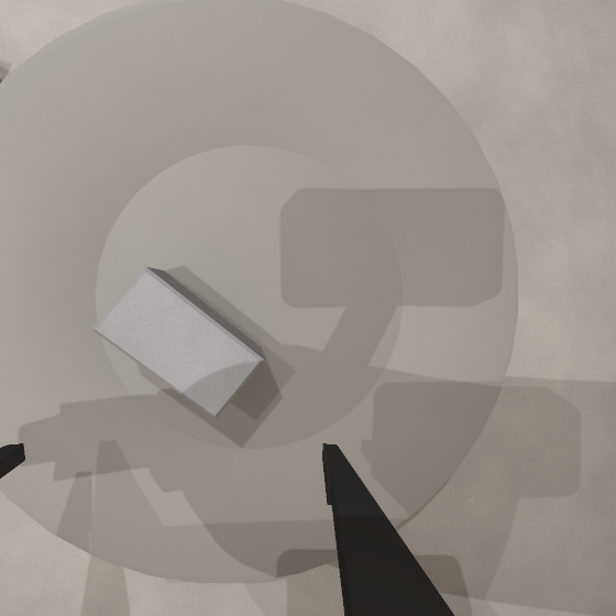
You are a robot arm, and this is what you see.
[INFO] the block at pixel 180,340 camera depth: 112 mm
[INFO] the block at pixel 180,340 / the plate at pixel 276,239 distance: 57 mm
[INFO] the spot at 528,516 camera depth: 177 mm
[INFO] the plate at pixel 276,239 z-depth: 143 mm
